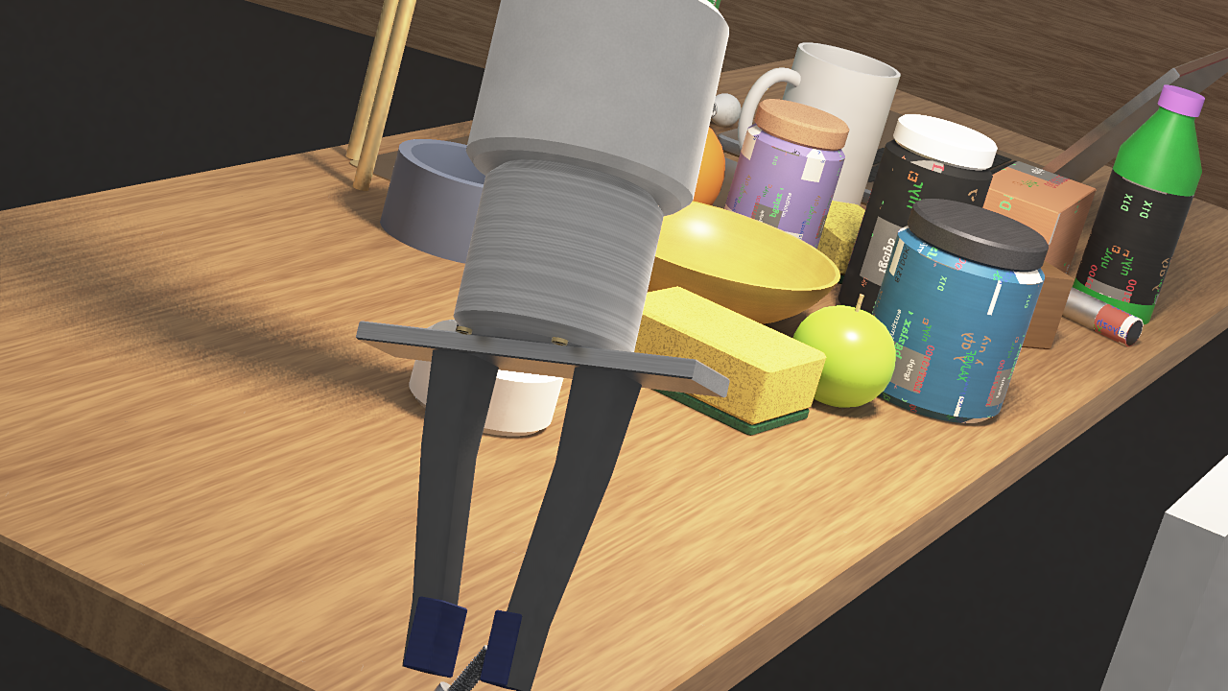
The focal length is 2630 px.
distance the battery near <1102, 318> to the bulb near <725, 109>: 0.41 m
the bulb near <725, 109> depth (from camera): 2.09 m
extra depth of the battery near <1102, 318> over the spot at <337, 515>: 0.64 m
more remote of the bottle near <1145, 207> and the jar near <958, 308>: the bottle
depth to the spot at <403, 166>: 1.57 m
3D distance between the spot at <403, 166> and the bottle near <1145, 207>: 0.56 m
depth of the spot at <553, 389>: 1.31 m
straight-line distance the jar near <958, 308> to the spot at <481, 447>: 0.35 m
